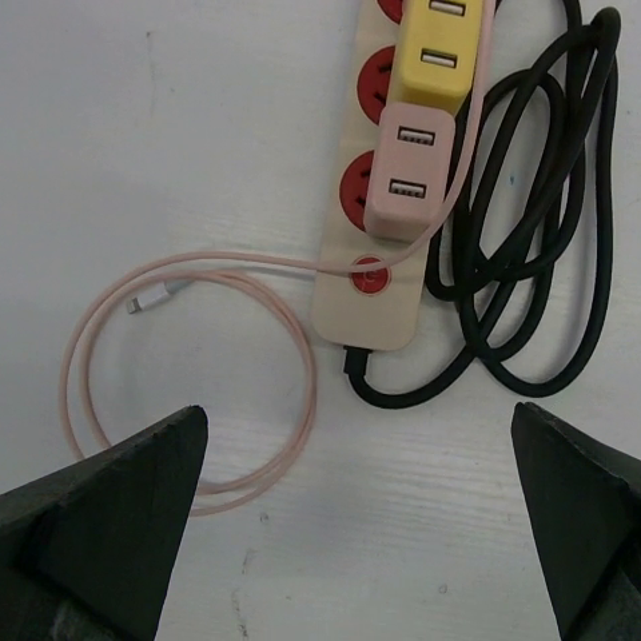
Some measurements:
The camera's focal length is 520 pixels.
Question: Check whether the yellow plug at (438, 39) sits less than 60 millimeters away from the jaw tips.
Answer: no

Question: Tell the distance of the fingers tips to the cream power strip at (361, 310). (Unit: millimeters) Roughly is fine. Just the number.
Answer: 76

Question: I want to know the distance between the gripper fingertips and the pink USB charger at (411, 160). (Unit: millimeters) Roughly is fine. Just the number.
Answer: 84

